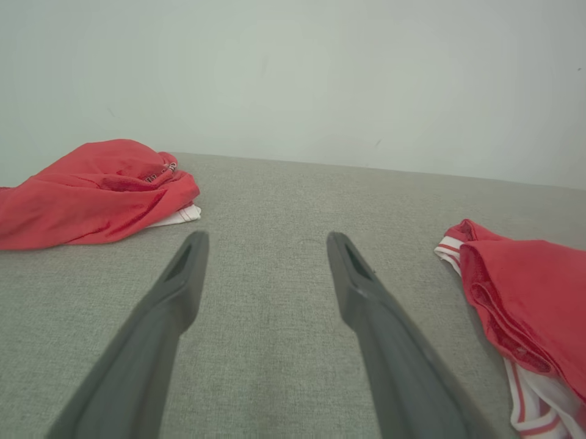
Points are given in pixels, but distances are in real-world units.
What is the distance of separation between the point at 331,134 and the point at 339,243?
598mm

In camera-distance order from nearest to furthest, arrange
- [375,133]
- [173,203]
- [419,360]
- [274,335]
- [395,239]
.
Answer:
[419,360] < [274,335] < [173,203] < [395,239] < [375,133]

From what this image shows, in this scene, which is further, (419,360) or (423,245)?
(423,245)

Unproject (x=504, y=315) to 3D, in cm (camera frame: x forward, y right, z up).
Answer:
(23.3, 15.8, -7.3)

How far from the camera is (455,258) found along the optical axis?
0.286 m

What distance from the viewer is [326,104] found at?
63.2 cm

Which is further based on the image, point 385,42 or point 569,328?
point 385,42

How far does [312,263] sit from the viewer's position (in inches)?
10.41

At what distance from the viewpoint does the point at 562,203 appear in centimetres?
47.4

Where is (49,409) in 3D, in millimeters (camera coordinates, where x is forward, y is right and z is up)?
(145, -140, -111)

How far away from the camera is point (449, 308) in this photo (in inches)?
9.77

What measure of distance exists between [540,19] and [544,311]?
0.644 meters

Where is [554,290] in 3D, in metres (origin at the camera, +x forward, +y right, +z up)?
(0.247, 0.206, -0.057)

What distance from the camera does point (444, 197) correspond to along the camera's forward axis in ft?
1.375

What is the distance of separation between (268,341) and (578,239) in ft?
1.299

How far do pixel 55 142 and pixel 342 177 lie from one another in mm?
638

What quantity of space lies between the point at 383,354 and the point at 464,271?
0.788 feet

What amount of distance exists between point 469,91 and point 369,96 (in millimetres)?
206

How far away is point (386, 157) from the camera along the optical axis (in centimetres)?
70.3

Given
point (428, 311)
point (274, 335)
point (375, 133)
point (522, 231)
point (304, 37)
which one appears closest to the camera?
point (274, 335)

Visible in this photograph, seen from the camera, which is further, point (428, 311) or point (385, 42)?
point (385, 42)

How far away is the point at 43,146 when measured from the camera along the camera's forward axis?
1.984ft

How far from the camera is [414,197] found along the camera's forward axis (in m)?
0.408
